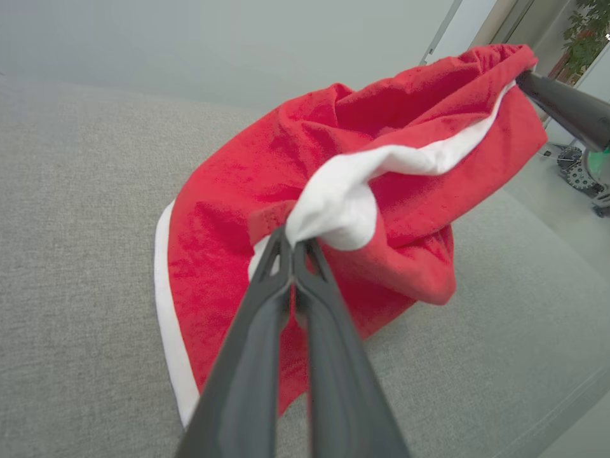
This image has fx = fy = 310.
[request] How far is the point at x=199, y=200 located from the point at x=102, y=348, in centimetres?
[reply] 10.0 centimetres
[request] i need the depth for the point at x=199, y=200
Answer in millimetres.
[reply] 201 millimetres
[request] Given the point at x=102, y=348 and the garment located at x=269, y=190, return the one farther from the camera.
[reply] The garment located at x=269, y=190
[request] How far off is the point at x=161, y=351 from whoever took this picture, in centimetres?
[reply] 15.9 centimetres
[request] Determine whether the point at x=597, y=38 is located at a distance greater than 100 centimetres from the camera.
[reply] Yes
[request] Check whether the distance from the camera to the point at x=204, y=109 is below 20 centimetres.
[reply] No
